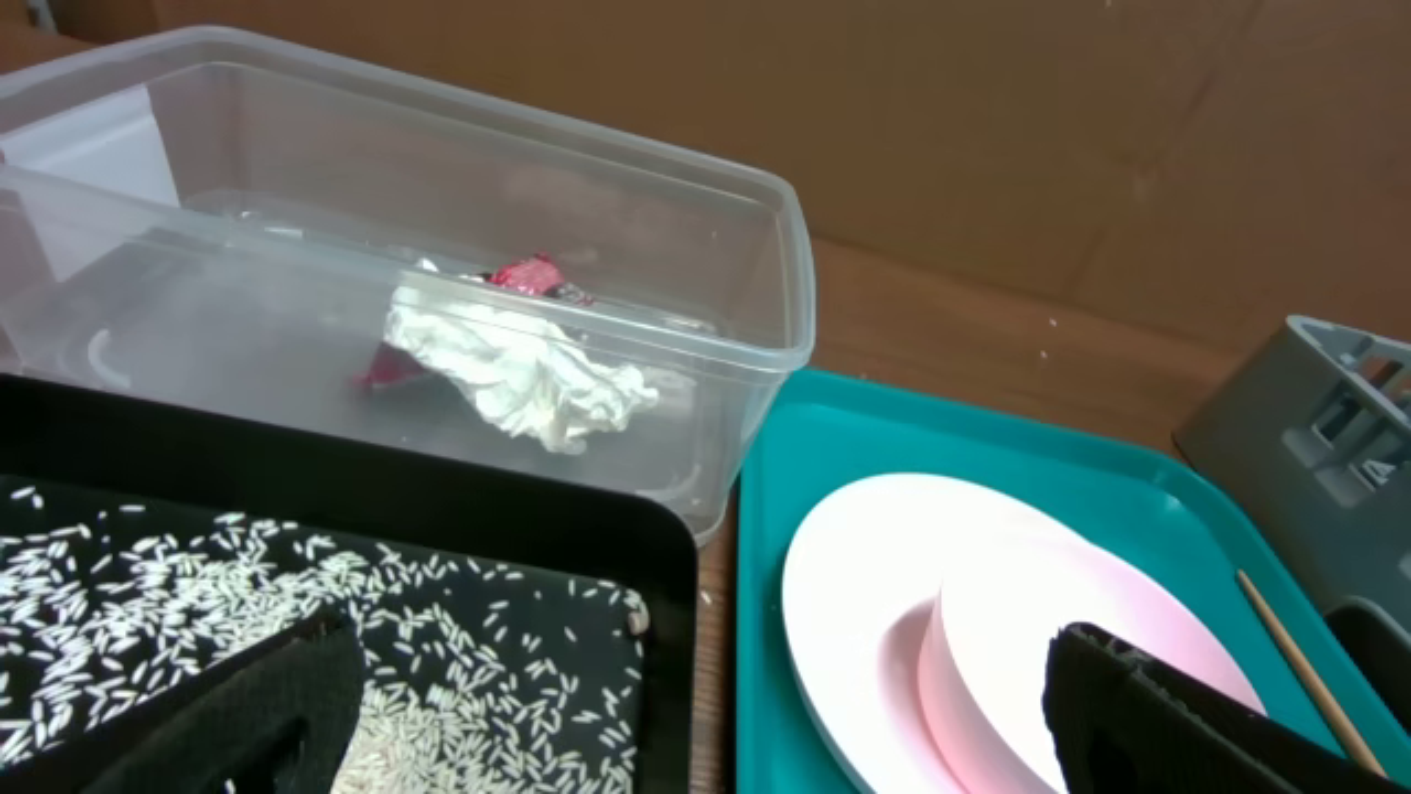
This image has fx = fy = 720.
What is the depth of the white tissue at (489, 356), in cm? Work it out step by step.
Real size ≈ 9.3 cm
Opposite edges: (393, 305), (625, 428)
Size in the image = √((625 − 393)² + (428 − 305)²) = 263 px
Depth = focal length × real size / size in the image = 720 × 9.3 / 263 = 25.5 cm
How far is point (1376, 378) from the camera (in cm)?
46.4
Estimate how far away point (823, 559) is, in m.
0.301
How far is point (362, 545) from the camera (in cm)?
26.7
